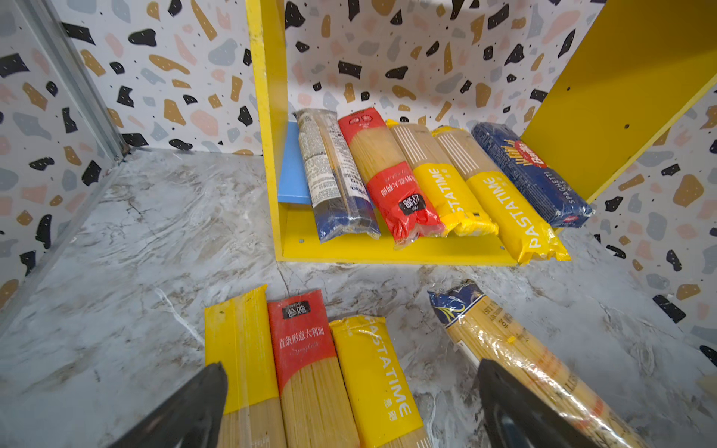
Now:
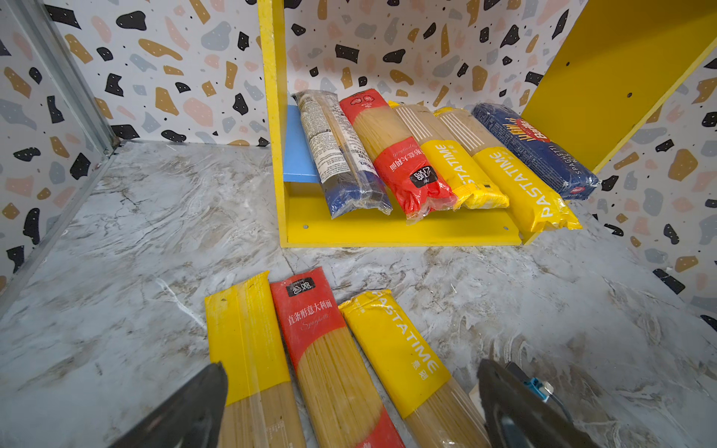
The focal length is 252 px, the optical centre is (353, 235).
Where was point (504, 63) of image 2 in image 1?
[508, 80]
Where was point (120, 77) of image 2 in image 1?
[131, 90]
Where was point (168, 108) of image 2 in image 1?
[176, 118]
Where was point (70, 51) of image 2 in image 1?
[84, 65]
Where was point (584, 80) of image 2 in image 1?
[583, 107]
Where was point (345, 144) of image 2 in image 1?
[338, 167]
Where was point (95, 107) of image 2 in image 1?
[107, 117]
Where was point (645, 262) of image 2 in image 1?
[645, 287]
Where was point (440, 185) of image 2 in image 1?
[428, 213]
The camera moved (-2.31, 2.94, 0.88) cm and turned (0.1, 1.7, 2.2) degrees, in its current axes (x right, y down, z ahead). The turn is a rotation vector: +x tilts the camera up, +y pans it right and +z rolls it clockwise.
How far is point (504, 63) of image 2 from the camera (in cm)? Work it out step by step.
In image 1: (508, 80)
Lens distortion: small, but non-square pixels can throw off triangulation
Depth by eye: about 62.1 cm
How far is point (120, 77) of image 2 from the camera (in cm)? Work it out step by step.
In image 1: (131, 90)
Lens distortion: small, but non-square pixels can throw off triangulation
Depth by eye: about 49.6 cm
